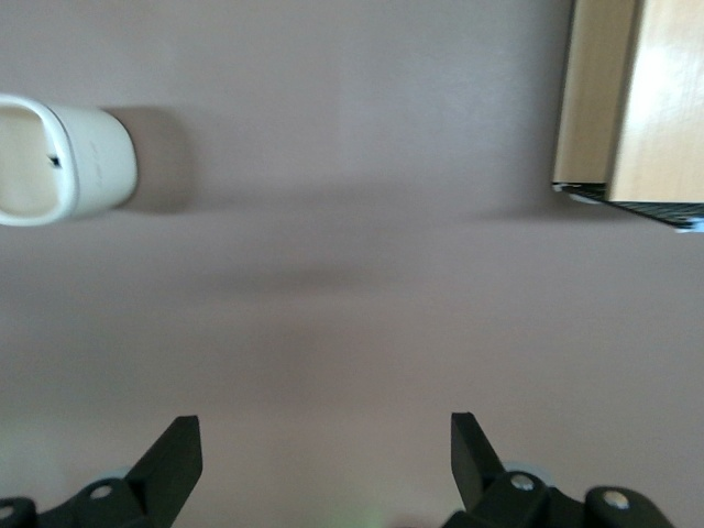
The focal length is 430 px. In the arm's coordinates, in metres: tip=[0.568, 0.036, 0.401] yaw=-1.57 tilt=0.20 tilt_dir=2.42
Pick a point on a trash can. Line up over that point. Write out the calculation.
Trash can: at (61, 160)
Spot straight below the gripper: (392, 219)
Offset right in the image ≈ -0.325 m
Offset up in the image ≈ 0.084 m
Image right, in the arm's axes = (cos(yaw), sin(yaw)) = (cos(-1.57), sin(-1.57)) = (0.001, -1.000)
Image up, in the arm's axes = (-sin(yaw), cos(yaw)) = (1.000, 0.001)
Move = offset right × image right + offset up × image up = -0.325 × (0.001, -1.000) + 0.084 × (1.000, 0.001) = (0.084, 0.325) m
New position = tip + move = (0.568, 0.036) + (0.084, 0.325) = (0.652, 0.361) m
Length of the move = √(0.084² + 0.325²) = 0.336 m
Lined up before the move (within 0.02 m)? 0.336 ≥ 0.02, so no
